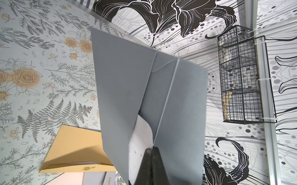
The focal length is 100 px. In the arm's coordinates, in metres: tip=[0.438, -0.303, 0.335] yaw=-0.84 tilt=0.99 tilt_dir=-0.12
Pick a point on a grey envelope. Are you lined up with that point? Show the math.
Grey envelope: pixel (128, 83)
Going straight down, the gripper lands at: (150, 151)
Gap right in the image ~ -0.014 m
Gap up in the image ~ 0.059 m
Image right, in the arm's axes = (cos(yaw), sin(yaw)) = (cos(-0.84), sin(-0.84)) = (0.667, -0.745)
Image up, in the arm's axes = (-sin(yaw), cos(yaw)) = (0.745, 0.667)
Move = gap right * image right + gap up * image up = -0.014 * (0.667, -0.745) + 0.059 * (0.745, 0.667) = (0.035, 0.050) m
Goal = tip + move = (0.438, -0.303) + (0.035, 0.050) = (0.473, -0.253) m
Length of the move = sqrt(0.035**2 + 0.050**2) = 0.061 m
Lined up (within 0.02 m)? 0.061 >= 0.02, so no
